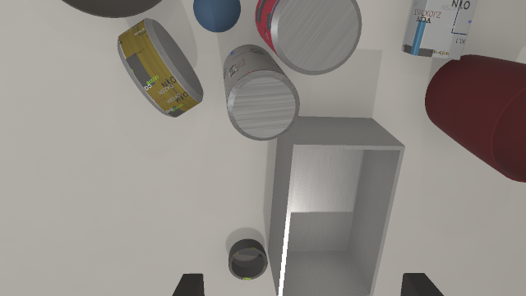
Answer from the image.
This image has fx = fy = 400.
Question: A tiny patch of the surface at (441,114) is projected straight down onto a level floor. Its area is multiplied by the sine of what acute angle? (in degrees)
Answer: Approx. 3°

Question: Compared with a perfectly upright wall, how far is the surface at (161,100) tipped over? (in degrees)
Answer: Approx. 67°

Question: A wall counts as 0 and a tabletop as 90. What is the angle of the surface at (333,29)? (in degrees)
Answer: Approx. 90°

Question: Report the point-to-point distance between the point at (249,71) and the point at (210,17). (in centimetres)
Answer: Approx. 9.4cm

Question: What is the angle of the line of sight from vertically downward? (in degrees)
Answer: Approx. 24°

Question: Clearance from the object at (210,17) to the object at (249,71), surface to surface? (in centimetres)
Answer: Approx. 2.0cm

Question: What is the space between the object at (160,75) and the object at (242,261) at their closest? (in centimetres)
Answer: Approx. 18.4cm

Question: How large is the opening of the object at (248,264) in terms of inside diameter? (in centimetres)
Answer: Approx. 4.1cm

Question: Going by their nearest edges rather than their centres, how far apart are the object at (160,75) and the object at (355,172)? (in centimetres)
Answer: Approx. 8.6cm

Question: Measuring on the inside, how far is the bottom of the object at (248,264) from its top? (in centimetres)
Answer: Approx. 1.8cm

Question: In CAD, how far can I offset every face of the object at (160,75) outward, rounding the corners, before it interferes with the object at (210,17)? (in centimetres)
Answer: Approx. 3.0cm

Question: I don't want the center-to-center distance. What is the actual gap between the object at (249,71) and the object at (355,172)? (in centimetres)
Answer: Approx. 3.3cm

